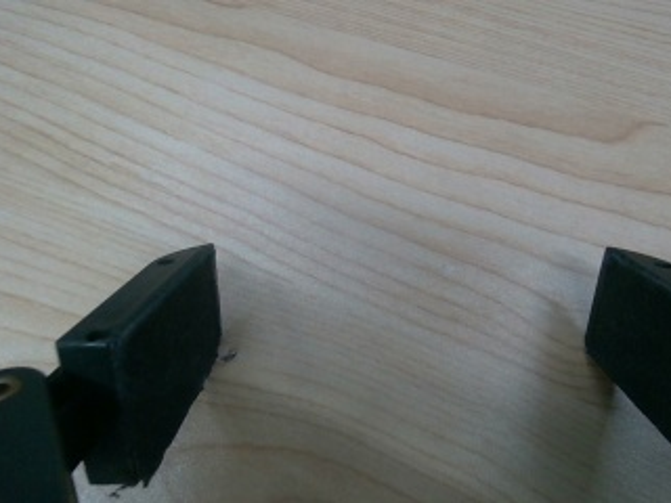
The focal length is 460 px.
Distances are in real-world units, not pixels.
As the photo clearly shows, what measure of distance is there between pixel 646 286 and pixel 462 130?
0.070 m

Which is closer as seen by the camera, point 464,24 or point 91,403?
point 91,403

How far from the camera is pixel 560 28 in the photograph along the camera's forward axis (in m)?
0.144

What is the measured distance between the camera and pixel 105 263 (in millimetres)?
116

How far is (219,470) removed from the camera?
0.093 m

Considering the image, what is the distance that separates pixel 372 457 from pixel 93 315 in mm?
59

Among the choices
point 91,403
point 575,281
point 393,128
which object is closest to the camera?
point 91,403

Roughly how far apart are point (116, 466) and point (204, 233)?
0.064 meters

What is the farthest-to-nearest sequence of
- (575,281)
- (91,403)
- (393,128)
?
(393,128) > (575,281) > (91,403)

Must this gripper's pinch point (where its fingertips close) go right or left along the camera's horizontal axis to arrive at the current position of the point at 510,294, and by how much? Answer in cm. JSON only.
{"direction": "right", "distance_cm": 2.7}

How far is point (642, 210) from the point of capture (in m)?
0.113

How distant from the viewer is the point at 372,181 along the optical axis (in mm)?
122

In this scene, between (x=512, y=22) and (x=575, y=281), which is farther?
(x=512, y=22)

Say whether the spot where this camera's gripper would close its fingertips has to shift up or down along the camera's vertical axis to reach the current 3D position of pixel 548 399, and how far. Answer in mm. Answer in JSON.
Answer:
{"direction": "down", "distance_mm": 25}

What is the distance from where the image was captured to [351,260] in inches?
4.40

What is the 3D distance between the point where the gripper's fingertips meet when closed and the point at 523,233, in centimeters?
3.4

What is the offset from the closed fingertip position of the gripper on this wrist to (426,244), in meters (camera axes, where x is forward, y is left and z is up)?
(0.001, -0.008, 0.008)

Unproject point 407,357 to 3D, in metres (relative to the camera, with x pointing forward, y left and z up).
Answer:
(0.100, -0.016, -0.023)

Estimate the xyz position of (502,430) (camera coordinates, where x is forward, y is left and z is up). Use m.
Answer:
(0.093, -0.035, -0.037)

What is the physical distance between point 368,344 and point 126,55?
0.394ft

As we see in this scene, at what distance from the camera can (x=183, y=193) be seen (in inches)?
4.86

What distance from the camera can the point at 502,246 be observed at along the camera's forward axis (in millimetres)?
111

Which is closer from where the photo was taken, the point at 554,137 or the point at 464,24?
the point at 554,137

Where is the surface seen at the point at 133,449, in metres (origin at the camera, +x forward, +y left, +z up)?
(0.063, 0.028, -0.027)

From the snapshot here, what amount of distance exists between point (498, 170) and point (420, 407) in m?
0.066

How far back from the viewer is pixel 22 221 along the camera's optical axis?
0.123 m
